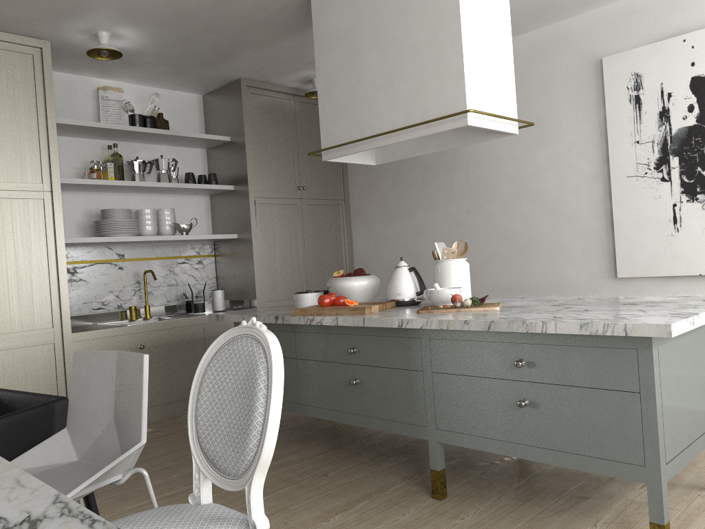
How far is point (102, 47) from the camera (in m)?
3.48
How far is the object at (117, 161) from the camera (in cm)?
419.9
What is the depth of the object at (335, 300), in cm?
283.2
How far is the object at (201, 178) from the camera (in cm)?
462.4
